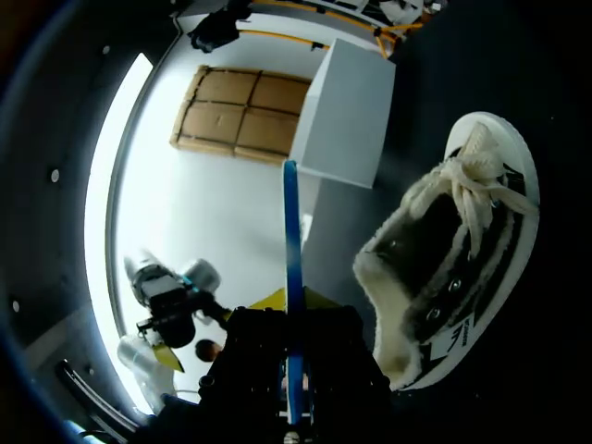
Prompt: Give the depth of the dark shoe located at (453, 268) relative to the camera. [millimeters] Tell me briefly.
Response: Roughly 71 mm.

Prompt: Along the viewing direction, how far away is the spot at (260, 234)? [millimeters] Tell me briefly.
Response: The camera is 1577 mm from the spot at (260, 234).

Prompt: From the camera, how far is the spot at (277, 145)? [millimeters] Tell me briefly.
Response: I'd say 1374 mm.

